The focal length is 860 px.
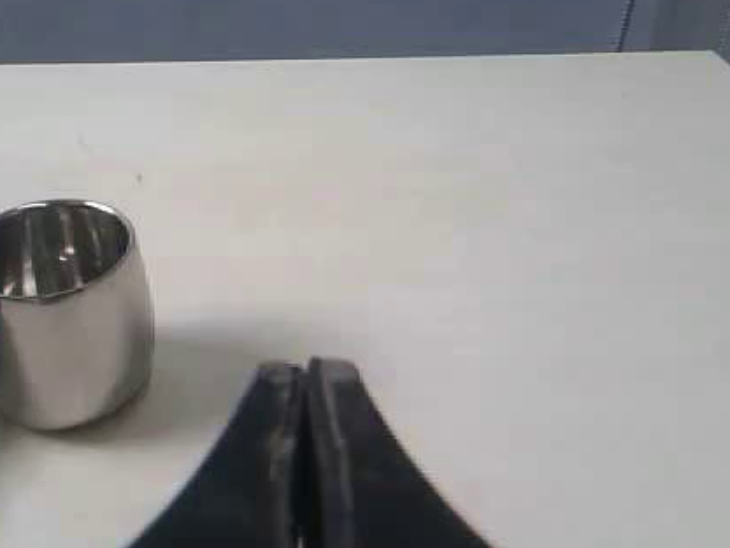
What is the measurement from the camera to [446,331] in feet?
1.372

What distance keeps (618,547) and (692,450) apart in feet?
0.202

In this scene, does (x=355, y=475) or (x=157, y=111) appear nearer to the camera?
(x=355, y=475)

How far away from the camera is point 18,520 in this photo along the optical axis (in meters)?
0.325

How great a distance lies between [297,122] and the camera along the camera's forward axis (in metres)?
0.580

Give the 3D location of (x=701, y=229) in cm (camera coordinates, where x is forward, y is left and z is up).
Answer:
(49.5, -18.6, 2.6)

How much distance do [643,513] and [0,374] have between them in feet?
0.815

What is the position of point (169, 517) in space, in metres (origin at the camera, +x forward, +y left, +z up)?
(0.080, 0.018, -0.022)

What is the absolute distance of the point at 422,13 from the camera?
90.0 centimetres

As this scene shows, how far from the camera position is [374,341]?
16.16 inches

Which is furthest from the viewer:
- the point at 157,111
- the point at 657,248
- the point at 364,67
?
the point at 364,67

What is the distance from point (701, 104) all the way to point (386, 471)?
594 mm

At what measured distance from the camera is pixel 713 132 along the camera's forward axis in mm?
585

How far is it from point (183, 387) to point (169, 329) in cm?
3.9

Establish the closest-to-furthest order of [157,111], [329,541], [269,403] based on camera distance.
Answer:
[329,541] < [269,403] < [157,111]

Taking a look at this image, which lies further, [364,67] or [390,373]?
[364,67]

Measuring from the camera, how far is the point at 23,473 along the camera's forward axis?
341mm

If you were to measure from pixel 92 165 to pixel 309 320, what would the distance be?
19.9 centimetres

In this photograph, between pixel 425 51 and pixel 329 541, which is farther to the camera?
pixel 425 51

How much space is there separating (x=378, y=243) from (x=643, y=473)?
0.179m

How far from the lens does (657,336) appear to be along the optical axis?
0.423 meters

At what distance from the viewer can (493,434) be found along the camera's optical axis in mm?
369

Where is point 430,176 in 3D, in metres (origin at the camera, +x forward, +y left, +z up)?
(0.530, -0.040, 0.060)
